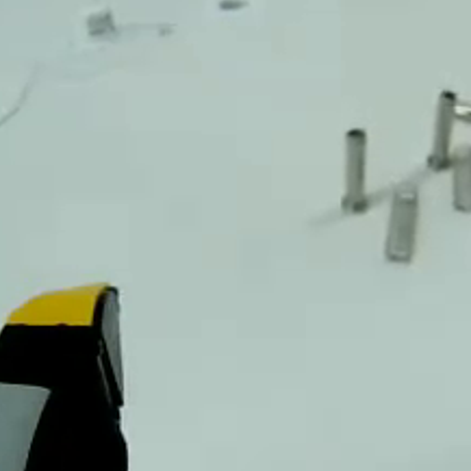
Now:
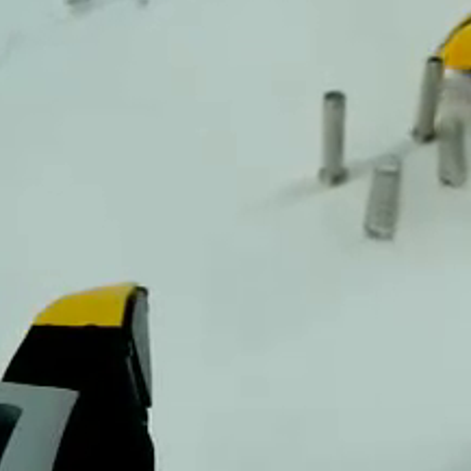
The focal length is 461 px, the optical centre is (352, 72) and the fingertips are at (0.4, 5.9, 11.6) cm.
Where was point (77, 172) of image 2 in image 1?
[109, 204]
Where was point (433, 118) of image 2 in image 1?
[446, 146]
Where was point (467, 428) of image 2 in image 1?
out of view
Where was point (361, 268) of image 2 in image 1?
[382, 291]
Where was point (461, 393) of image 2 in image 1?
out of view
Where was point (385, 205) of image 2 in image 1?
[404, 230]
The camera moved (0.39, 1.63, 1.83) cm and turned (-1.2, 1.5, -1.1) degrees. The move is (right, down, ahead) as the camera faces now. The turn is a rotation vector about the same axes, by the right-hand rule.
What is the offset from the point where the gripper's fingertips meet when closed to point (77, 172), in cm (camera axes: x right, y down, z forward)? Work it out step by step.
In image 1: (109, 204)
Lens distortion: too large to triangulate
Estimated depth ≈ 25.4 cm
Right of the camera ≈ -17.8 cm
Down from the camera ≈ 6.5 cm
From the fingertips = (right, down, depth) - fingertips = (-17.8, 6.5, 25.4) - (0.4, 5.9, 11.6) = (-18.2, 0.6, 13.8) cm
Between the fingers? no
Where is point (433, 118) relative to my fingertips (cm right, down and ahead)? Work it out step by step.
In image 1: (446, 146)
Lens distortion: too large to triangulate
Estimated depth ≈ 28.9 cm
Right of the camera = (x - centre x) × depth / focal length = (433 - 352) × 28.9 / 461 = 5.1 cm
Down from the camera = (y - centre y) × depth / focal length = (118 - 72) × 28.9 / 461 = 2.9 cm
From the fingertips = (right, down, depth) - fingertips = (5.1, 2.9, 28.9) - (0.4, 5.9, 11.6) = (4.7, -3.0, 17.3) cm
Between the fingers? no
